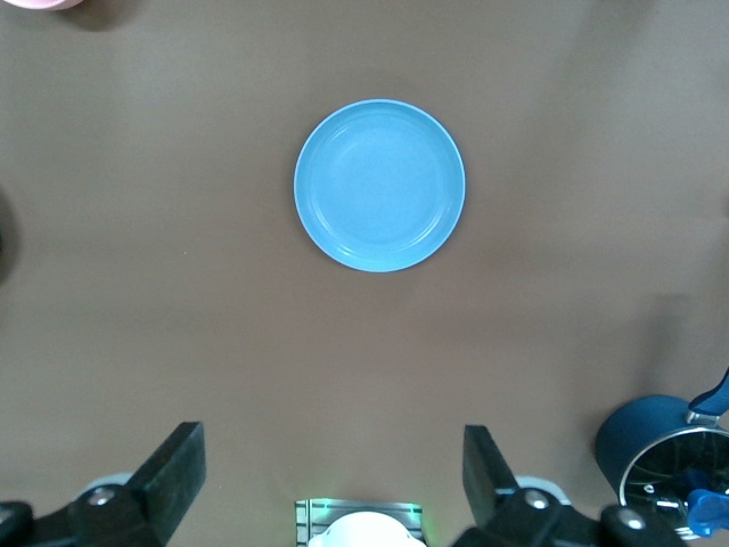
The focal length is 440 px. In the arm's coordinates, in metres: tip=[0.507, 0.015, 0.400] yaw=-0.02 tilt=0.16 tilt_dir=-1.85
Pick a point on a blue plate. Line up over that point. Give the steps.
Blue plate: pixel (378, 186)
Where the gripper would land: (368, 236)
Gap right in the image ≈ 0.014 m
Gap up in the image ≈ 0.061 m
Image right, in the arm's axes = (cos(yaw), sin(yaw)) = (cos(-0.02), sin(-0.02)) = (1.000, -0.020)
Image up, in the arm's axes = (-sin(yaw), cos(yaw)) = (0.020, 1.000)
Move = gap right × image right + gap up × image up = 0.014 × (1.000, -0.020) + 0.061 × (0.020, 1.000) = (0.015, 0.061) m
Goal = tip + move = (0.507, 0.015) + (0.015, 0.061) = (0.522, 0.076) m
Distance to move = √(0.015² + 0.061²) = 0.063 m
Lined up before the move (within 0.02 m)? 0.063 ≥ 0.02, so no
